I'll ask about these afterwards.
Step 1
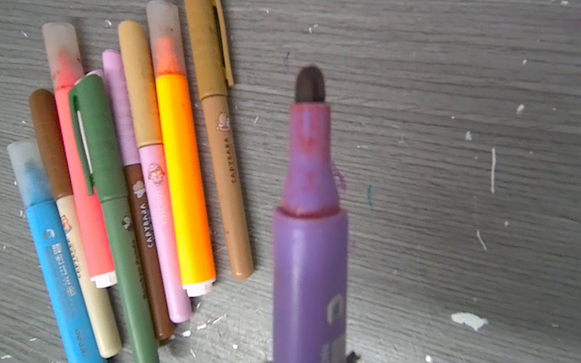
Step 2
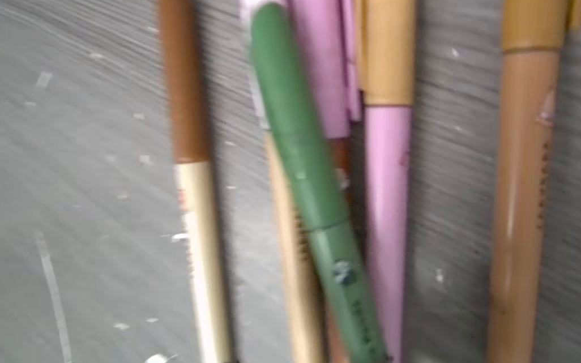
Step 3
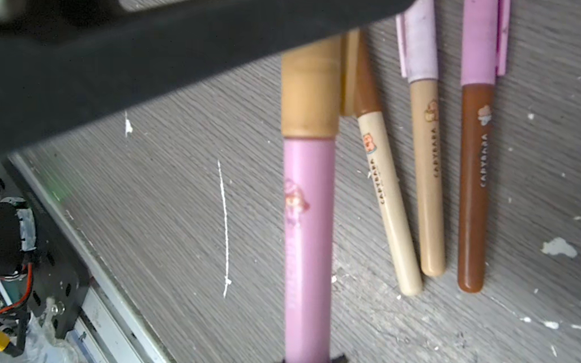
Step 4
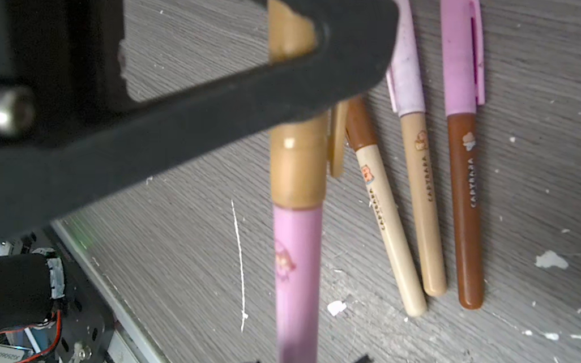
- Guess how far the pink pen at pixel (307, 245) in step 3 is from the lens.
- about 3.3 inches
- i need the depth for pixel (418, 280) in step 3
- about 6.7 inches
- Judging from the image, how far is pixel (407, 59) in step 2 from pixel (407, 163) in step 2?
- about 1.0 inches
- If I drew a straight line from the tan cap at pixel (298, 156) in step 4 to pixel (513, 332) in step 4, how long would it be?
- about 5.5 inches
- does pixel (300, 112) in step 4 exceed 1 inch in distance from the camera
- yes
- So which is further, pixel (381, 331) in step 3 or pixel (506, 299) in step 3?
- pixel (381, 331) in step 3
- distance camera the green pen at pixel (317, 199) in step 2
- about 4.0 inches
